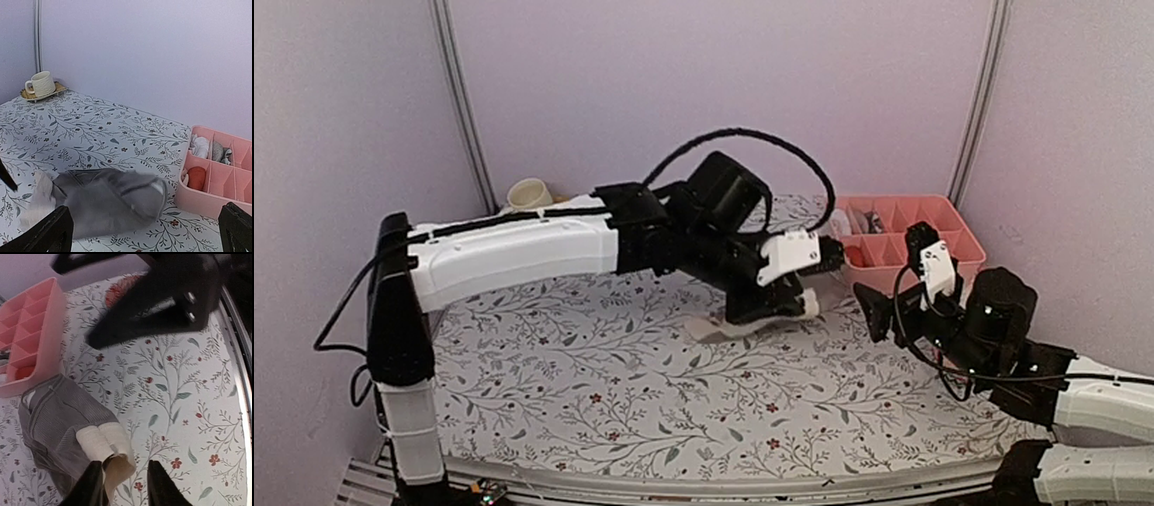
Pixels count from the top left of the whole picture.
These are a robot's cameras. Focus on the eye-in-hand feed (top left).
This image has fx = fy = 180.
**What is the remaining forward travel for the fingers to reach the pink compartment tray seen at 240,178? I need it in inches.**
8.6

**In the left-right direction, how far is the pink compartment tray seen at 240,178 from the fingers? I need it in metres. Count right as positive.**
0.230

